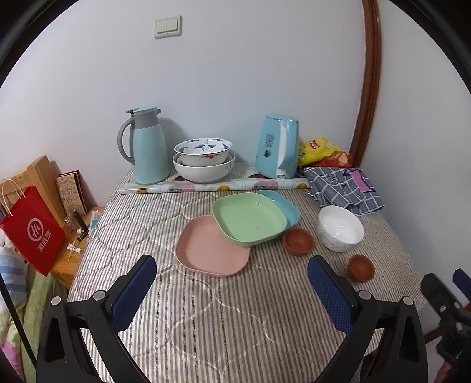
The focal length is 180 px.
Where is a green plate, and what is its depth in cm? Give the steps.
Position in the image: (249, 218)
Edge pixels: (219, 227), (278, 207)
Size in the image = sqrt((278 - 219)**2 + (227 - 207)**2) = 62 px
Actual size ~ 13.4 cm
Depth = focal length * actual size / size in the image = 180 * 13.4 / 62 = 38.9 cm
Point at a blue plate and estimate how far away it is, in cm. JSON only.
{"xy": [285, 205], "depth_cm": 45.7}
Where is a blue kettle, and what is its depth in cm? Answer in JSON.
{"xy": [147, 145], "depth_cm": 46.7}
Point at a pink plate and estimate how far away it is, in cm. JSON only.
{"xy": [203, 249], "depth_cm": 35.8}
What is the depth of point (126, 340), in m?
0.196
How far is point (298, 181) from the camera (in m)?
0.536
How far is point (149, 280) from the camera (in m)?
0.094
